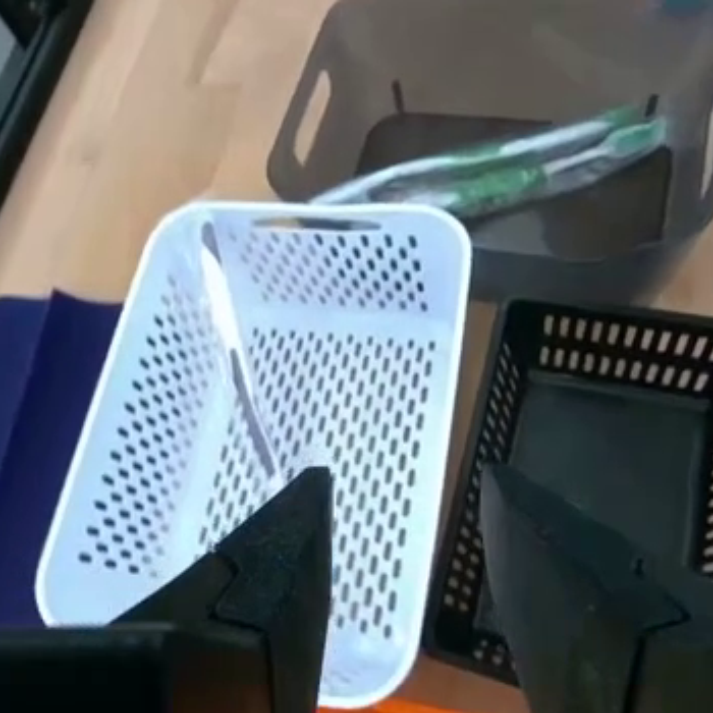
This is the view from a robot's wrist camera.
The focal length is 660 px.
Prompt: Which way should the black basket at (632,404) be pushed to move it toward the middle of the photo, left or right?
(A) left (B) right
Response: A

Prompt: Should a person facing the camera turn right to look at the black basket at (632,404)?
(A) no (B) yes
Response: A

